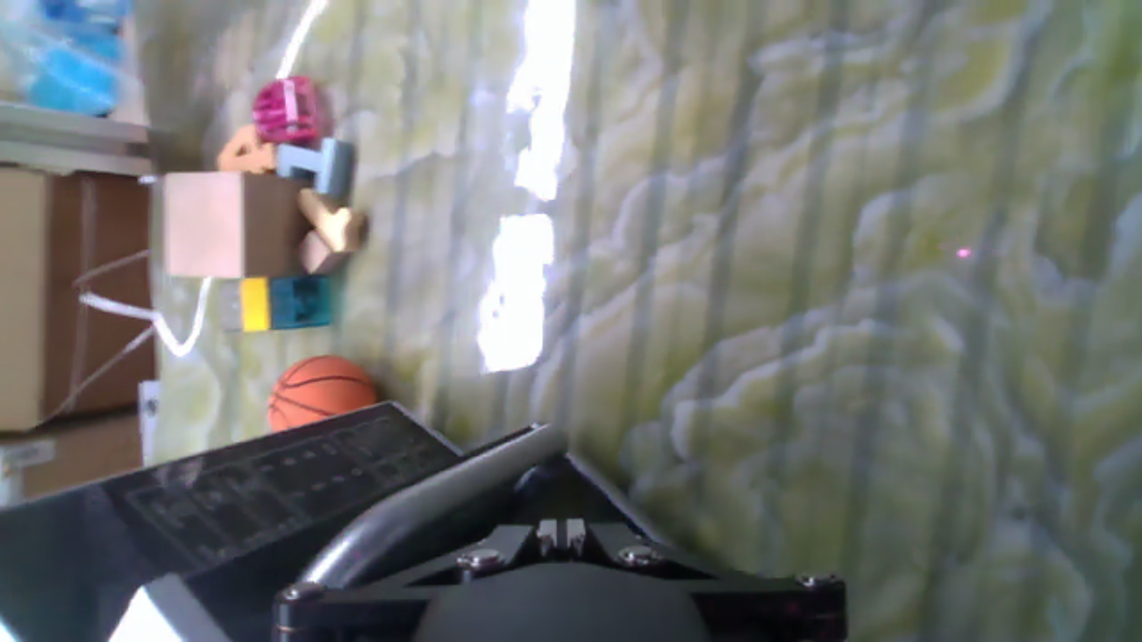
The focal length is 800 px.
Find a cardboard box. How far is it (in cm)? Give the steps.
Position in the image: (236, 225)
Opposite edges: (235, 172), (235, 277)
Size in the image = 277 - 172 = 105 px
Physical size: about 6.0 cm
Distance = focal length * physical size / size in the image = 800 * 6.0 / 105 = 45.7 cm
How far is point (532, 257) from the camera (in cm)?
45.7
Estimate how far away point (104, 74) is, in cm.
145.0
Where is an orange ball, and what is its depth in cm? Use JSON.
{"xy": [323, 389], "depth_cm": 46.0}
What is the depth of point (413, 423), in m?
0.462
